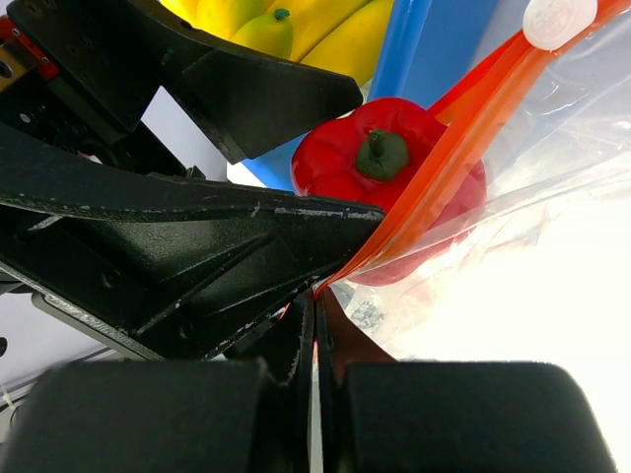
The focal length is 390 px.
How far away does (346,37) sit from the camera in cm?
20.9

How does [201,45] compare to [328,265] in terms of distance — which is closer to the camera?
[328,265]

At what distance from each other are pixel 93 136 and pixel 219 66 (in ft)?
0.19

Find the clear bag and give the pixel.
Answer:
(551, 196)

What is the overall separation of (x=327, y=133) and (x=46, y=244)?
4.15 inches

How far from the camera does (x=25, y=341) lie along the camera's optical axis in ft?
2.08

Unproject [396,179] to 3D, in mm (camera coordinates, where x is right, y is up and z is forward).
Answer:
(30, 24, 152)

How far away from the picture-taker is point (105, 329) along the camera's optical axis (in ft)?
0.35

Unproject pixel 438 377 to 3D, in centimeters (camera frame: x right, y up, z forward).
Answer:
(1.0, -1.2, 3.3)

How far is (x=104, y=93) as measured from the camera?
0.14m

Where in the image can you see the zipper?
(463, 159)

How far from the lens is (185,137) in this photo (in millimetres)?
583

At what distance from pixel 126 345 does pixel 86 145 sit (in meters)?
0.08

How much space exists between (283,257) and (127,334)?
5.0 centimetres

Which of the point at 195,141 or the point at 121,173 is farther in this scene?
the point at 195,141

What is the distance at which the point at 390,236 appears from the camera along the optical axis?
0.419ft

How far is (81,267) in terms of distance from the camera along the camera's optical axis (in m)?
0.10

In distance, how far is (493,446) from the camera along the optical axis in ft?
0.10

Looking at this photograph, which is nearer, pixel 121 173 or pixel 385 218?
pixel 121 173
